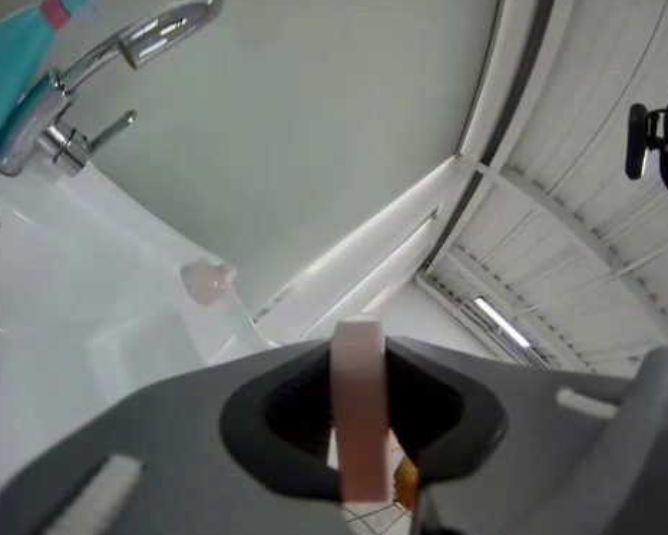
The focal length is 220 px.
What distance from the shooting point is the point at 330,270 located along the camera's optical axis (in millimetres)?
1321

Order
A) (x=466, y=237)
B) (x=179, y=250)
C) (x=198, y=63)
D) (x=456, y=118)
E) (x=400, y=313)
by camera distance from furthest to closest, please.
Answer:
1. (x=400, y=313)
2. (x=466, y=237)
3. (x=456, y=118)
4. (x=179, y=250)
5. (x=198, y=63)

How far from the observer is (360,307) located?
85.87 inches

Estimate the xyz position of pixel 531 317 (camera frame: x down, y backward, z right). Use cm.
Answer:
(79.3, -233.2, 265.6)

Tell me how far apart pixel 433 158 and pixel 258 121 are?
128.0 cm

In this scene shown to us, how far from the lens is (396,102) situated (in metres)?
0.652

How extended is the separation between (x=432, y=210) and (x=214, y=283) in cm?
154.4

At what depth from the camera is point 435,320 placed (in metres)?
3.774

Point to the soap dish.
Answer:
[357,400]

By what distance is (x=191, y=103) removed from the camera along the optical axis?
30.0 centimetres

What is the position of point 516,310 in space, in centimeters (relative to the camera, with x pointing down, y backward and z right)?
(67.1, -240.1, 243.9)

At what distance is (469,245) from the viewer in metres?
2.653

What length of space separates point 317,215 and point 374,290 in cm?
148.0

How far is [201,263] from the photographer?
0.411m

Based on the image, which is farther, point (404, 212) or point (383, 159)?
point (404, 212)

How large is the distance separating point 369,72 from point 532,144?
161.2cm

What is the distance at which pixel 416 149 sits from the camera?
1029mm

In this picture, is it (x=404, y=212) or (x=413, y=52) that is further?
(x=404, y=212)
